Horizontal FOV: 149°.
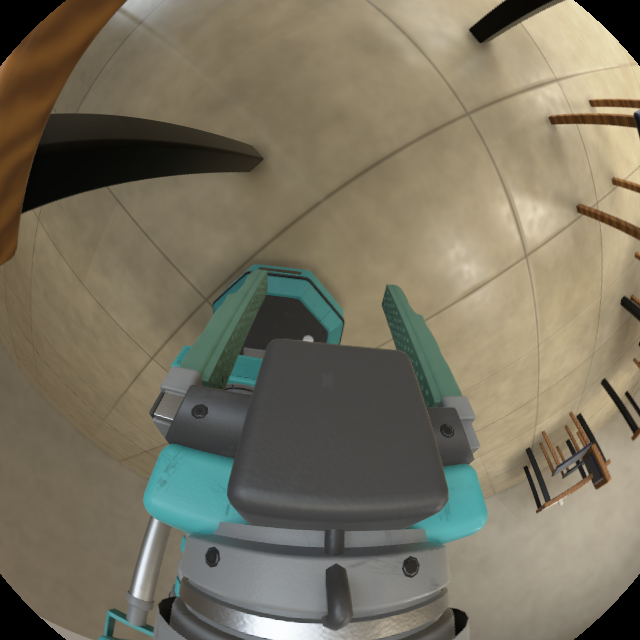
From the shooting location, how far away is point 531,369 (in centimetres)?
108.3

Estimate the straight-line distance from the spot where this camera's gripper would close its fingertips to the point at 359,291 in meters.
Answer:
0.734

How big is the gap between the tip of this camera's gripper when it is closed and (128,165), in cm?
27.9

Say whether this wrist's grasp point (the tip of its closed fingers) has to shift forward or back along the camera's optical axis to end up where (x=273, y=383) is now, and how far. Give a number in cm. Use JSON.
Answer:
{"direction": "back", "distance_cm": 12.7}

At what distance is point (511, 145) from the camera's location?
523mm

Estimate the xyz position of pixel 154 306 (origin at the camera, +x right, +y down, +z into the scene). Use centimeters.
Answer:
(-76.5, -6.2, 96.0)

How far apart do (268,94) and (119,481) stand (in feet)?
16.600

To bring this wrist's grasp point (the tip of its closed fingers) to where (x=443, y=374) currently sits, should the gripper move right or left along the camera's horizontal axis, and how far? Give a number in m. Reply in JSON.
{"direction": "right", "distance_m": 0.047}

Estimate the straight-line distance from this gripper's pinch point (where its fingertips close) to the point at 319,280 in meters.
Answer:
0.711

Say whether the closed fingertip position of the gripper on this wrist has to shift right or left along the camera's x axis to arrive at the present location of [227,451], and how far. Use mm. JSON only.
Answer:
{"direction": "left", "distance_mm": 26}

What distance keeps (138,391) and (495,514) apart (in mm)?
5171

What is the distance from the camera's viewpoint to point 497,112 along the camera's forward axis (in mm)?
465

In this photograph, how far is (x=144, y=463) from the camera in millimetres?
2362

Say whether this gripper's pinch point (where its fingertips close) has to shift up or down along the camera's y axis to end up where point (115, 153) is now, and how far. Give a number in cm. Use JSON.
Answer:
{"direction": "up", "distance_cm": 14.9}

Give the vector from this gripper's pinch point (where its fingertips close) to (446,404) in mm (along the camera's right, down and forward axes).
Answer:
(41, 53, -90)

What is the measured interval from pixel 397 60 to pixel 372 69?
95 millimetres

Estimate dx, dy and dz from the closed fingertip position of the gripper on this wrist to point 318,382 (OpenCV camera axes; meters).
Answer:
(-0.005, 0.033, -0.125)

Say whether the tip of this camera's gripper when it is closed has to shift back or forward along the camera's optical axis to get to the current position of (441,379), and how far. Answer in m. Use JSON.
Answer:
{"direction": "back", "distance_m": 0.078}

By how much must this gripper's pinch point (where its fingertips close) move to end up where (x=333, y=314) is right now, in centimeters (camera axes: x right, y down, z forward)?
(3.9, 0.5, 62.4)

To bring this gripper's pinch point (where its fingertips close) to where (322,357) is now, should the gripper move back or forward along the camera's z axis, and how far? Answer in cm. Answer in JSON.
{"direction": "back", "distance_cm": 12.0}
